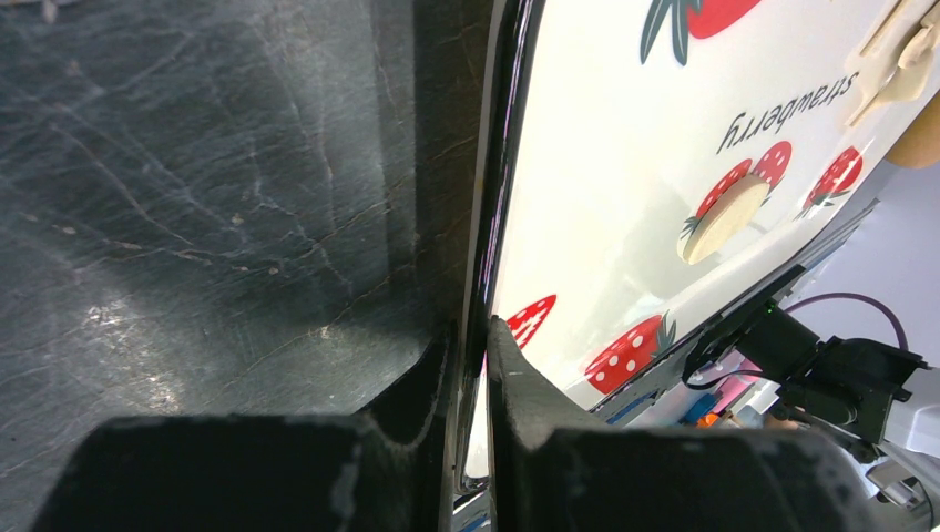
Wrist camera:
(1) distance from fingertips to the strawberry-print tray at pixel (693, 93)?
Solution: About 9.6 cm.
